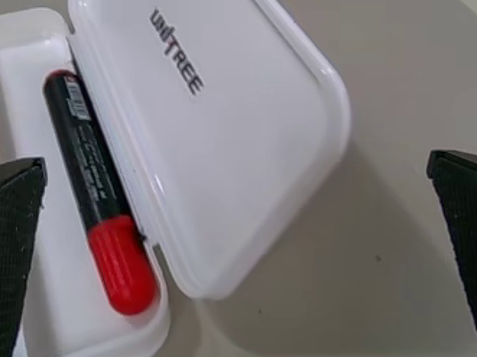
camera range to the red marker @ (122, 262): 195 mm
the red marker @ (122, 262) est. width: 17 mm
